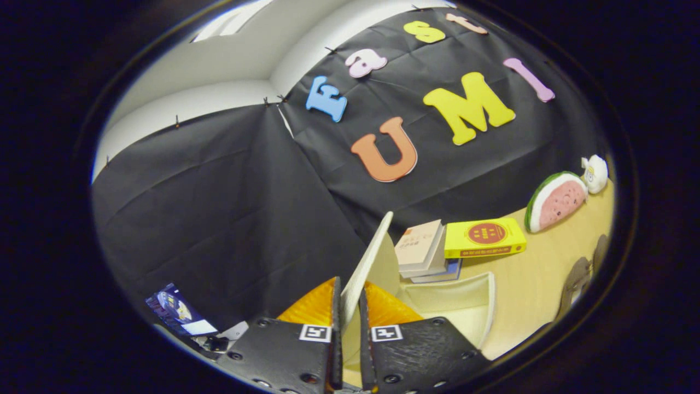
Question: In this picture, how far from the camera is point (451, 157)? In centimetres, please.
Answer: Approximately 69.1 centimetres.

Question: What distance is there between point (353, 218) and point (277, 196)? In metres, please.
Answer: Approximately 0.473 metres.

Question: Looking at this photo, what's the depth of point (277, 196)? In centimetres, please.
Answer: Approximately 87.0 centimetres.

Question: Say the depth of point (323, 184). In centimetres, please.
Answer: Approximately 107.5 centimetres.

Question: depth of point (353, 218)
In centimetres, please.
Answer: Approximately 107.8 centimetres.

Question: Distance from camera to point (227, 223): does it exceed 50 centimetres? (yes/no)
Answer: Yes.

